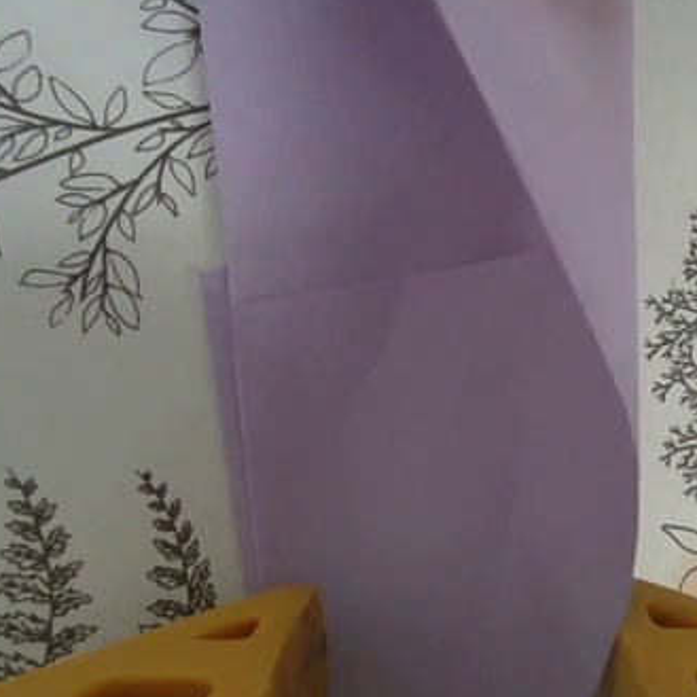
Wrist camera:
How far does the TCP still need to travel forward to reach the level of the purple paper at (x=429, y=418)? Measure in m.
0.010m

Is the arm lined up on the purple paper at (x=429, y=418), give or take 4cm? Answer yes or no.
yes

